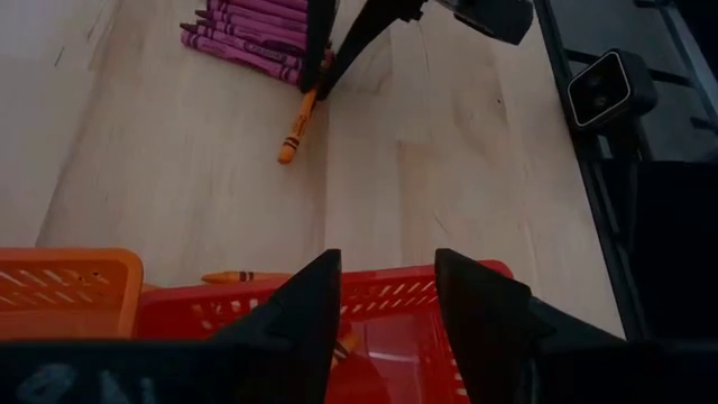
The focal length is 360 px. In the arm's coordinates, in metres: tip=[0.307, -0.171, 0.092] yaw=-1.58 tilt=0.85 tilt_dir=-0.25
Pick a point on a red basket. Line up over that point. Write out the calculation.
Red basket: pixel (381, 336)
Going straight down, the gripper lands at: (333, 321)
Offset right in the image ~ 0.026 m
Offset up in the image ~ -0.007 m
Image right, in the arm's axes = (cos(yaw), sin(yaw)) = (cos(-1.58), sin(-1.58)) = (-0.009, -1.000)
Image up, in the arm's axes = (-sin(yaw), cos(yaw)) = (1.000, -0.009)
Move = offset right * image right + offset up * image up = 0.026 * (-0.009, -1.000) + (-0.007) * (1.000, -0.009) = (-0.007, -0.026) m
New position = tip + move = (0.307, -0.171) + (-0.007, -0.026) = (0.300, -0.197) m
Distance to move = sqrt((-0.007)**2 + (-0.026)**2) = 0.027 m
Lined up before moving (within 0.02 m)? 0.027 >= 0.02, so no
